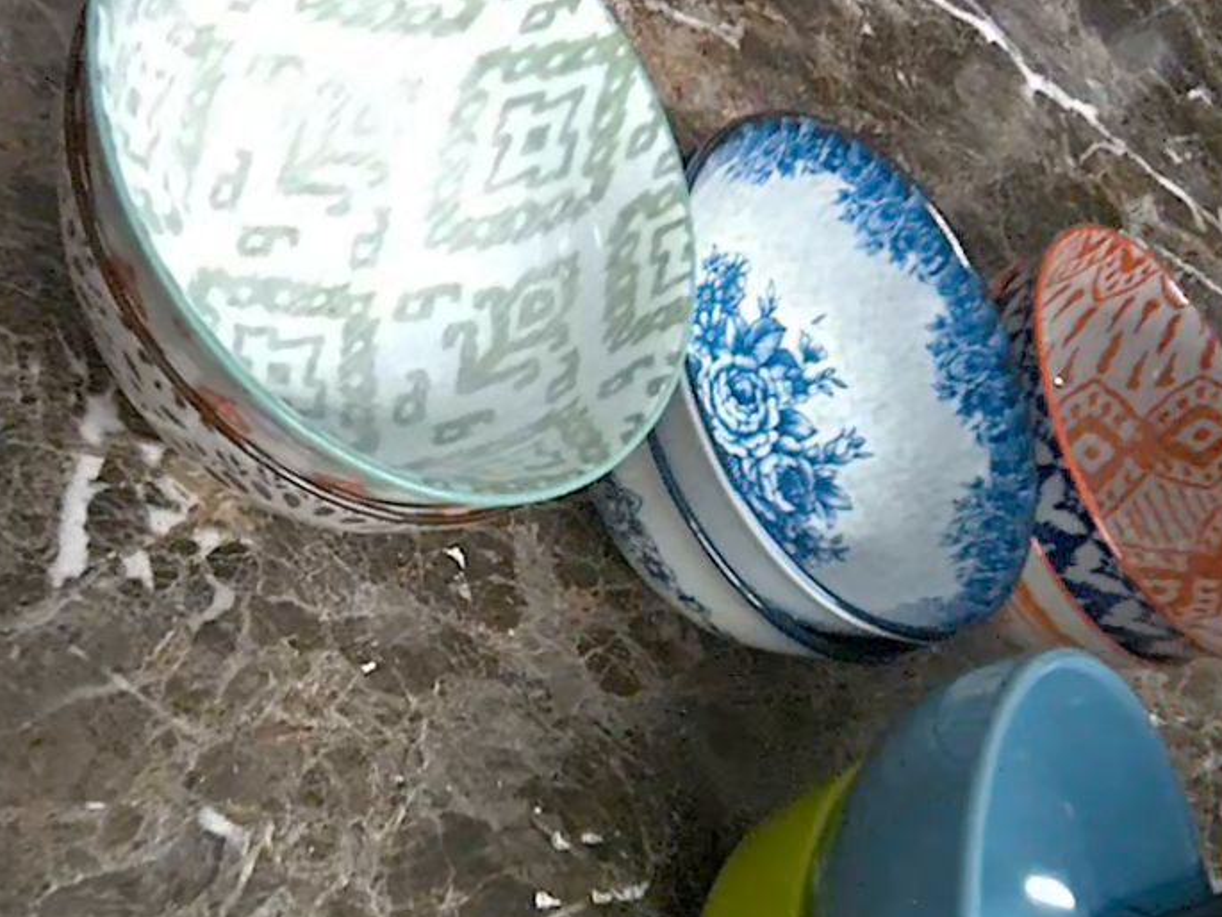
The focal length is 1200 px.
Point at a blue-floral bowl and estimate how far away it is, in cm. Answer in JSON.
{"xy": [857, 400], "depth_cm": 31.2}
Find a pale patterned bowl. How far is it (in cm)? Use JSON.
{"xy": [382, 132], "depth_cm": 24.8}
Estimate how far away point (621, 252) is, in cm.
23.7
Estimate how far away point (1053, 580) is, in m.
0.299
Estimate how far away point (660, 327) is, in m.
0.225
